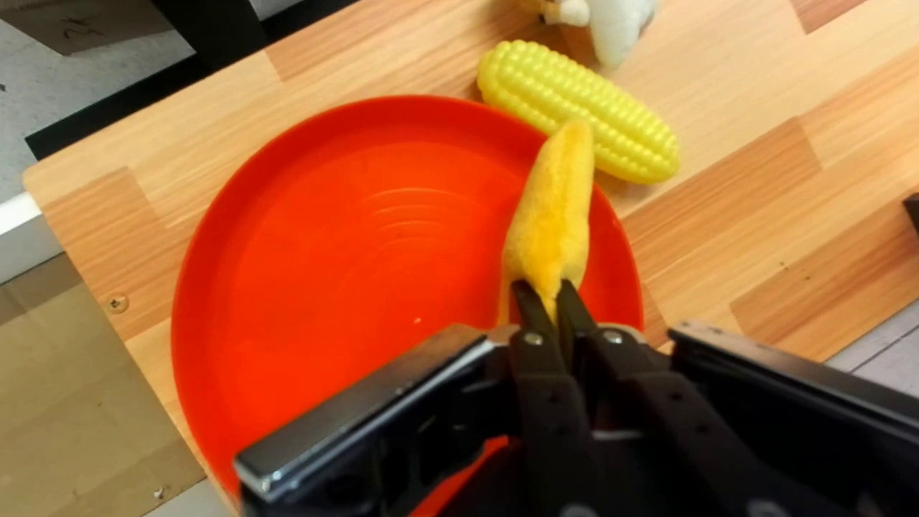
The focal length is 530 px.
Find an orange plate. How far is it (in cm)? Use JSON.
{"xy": [338, 238], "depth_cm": 21.2}
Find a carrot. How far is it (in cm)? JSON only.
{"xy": [551, 209], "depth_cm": 17.0}
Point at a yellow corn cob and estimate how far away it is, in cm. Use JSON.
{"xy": [575, 108], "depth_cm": 19.9}
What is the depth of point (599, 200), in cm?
21.3
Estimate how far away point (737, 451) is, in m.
0.08
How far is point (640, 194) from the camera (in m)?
0.23
